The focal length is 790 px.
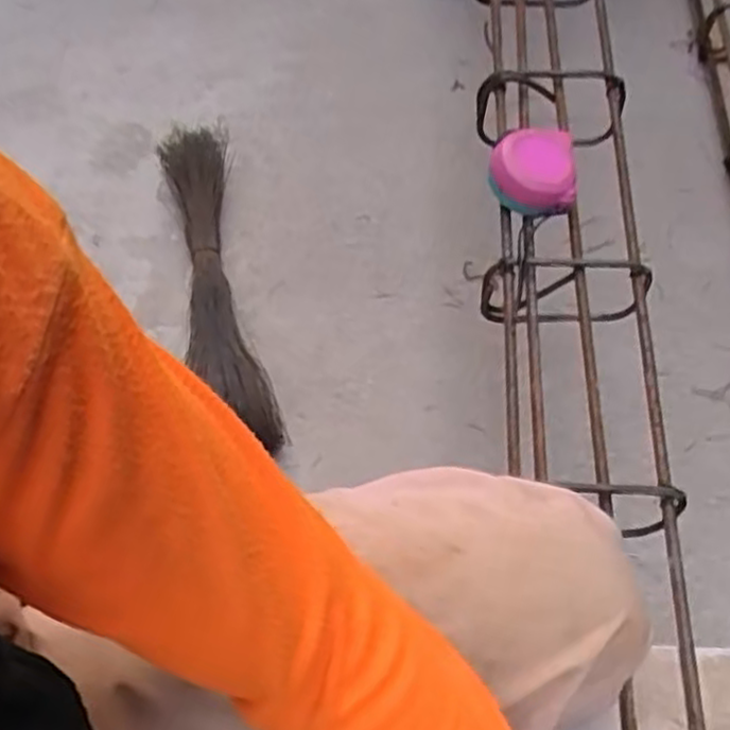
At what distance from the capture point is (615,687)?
0.457m

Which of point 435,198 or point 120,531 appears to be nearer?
point 120,531

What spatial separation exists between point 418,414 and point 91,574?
2.026 feet

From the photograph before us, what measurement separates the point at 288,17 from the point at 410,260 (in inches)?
16.55

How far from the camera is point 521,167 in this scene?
2.295 ft

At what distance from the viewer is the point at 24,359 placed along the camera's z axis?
8.34 inches

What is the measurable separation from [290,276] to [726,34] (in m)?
0.714

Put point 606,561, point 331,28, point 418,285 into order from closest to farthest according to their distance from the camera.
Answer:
point 606,561 → point 418,285 → point 331,28

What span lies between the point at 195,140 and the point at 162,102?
16.3 cm

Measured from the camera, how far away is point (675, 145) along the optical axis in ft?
3.305

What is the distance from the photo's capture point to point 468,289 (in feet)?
3.057

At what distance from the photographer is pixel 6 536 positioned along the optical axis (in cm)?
24.0

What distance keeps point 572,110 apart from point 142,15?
2.421 ft

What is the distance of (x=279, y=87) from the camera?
3.691ft

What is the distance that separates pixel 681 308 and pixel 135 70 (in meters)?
0.801

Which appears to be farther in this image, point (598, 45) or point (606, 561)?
point (598, 45)

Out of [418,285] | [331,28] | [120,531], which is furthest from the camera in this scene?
[331,28]

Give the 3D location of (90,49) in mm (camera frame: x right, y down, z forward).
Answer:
(-396, -455, 1151)

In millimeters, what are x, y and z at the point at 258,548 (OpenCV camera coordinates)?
(-41, 70, 297)

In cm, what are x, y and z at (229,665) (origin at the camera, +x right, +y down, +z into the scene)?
(-5.4, 11.9, 30.9)

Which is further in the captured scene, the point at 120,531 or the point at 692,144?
the point at 692,144

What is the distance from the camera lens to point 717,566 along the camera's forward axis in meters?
0.783

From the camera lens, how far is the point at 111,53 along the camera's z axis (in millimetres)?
1144
